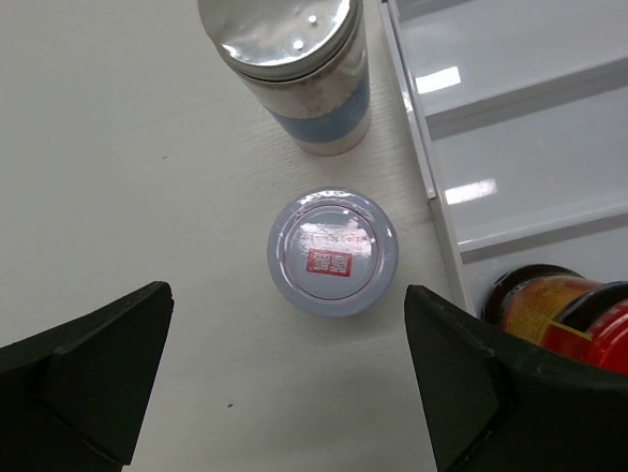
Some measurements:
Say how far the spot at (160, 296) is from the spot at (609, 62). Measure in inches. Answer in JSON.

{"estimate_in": 11.3}

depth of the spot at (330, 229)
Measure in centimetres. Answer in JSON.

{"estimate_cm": 19.6}

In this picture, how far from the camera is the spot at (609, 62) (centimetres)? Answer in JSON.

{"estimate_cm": 25.8}

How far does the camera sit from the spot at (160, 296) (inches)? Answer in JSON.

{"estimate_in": 5.5}

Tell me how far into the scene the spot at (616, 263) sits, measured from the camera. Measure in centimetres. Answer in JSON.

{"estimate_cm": 25.9}

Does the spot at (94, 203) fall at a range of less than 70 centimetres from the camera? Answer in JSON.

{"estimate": true}

